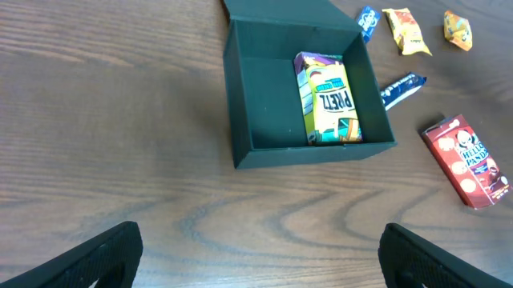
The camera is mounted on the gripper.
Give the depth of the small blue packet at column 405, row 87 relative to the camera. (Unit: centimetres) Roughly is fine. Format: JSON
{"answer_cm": 45}
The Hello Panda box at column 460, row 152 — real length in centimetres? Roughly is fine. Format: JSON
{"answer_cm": 15}
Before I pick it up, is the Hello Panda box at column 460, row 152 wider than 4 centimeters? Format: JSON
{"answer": true}
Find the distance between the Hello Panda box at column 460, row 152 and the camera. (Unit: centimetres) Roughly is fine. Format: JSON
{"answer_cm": 41}
